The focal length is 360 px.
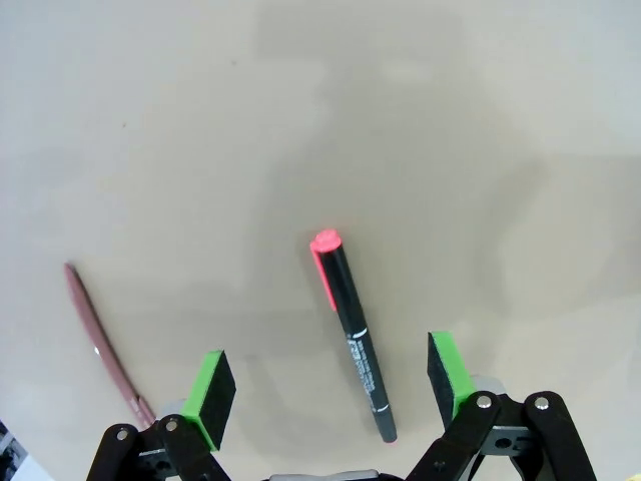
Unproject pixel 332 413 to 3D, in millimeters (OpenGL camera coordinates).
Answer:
(6, -96, -198)

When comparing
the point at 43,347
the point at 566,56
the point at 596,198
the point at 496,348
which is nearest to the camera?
the point at 566,56

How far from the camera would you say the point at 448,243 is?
152 millimetres

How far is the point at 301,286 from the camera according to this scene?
0.544ft

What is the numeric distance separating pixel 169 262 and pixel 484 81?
0.162 metres

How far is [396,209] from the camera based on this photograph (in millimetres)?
148

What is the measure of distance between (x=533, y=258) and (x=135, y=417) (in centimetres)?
26.8

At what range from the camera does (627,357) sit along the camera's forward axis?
0.171m

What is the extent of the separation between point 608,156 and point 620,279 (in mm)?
71

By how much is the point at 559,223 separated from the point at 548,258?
18mm

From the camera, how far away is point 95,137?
144 millimetres

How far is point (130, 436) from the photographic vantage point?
0.084 metres

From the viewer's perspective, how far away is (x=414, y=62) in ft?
0.407

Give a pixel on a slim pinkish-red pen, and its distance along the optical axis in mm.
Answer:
[101,344], 188 mm

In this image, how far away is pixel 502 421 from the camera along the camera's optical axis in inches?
3.45

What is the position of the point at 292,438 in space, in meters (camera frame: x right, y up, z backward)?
(-0.018, -0.121, -0.211)

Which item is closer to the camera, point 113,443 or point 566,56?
point 113,443

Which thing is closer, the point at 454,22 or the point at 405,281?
the point at 454,22
